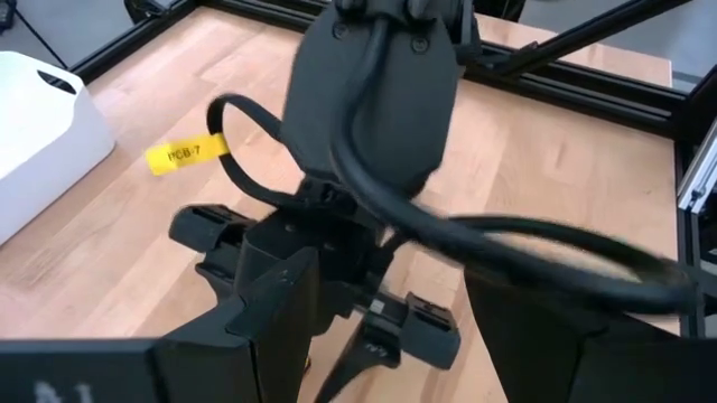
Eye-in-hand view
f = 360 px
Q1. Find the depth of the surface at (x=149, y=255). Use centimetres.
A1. By my estimate, the surface at (x=149, y=255) is 34.2 cm from the camera.

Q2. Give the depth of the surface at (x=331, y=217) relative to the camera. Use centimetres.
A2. From the lens, the surface at (x=331, y=217) is about 17.6 cm away.

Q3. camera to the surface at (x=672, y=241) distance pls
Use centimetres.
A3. The surface at (x=672, y=241) is at a depth of 35.9 cm.

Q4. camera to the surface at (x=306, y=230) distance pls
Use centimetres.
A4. The distance between the lens and the surface at (x=306, y=230) is 16.4 cm.

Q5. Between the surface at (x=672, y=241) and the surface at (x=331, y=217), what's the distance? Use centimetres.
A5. As the crow flies, the surface at (x=672, y=241) to the surface at (x=331, y=217) is 37.5 cm.

